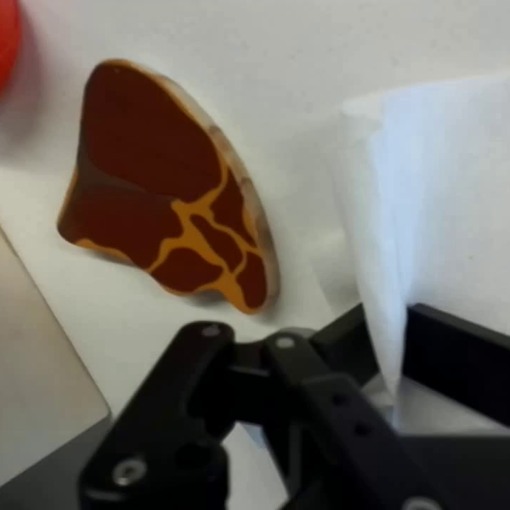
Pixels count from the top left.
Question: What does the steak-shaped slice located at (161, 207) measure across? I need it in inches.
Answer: roughly 2.8 in

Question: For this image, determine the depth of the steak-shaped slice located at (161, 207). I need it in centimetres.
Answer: roughly 16.5 cm

